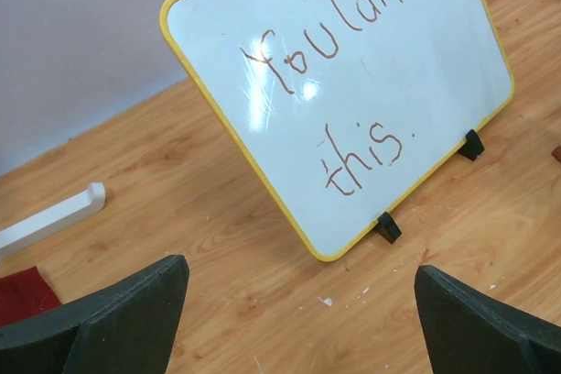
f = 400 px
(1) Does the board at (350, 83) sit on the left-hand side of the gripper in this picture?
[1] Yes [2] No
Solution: 2
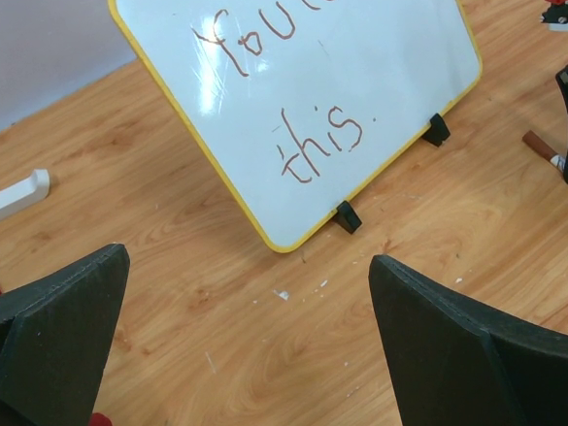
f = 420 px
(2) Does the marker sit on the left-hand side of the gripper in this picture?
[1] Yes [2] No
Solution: 2
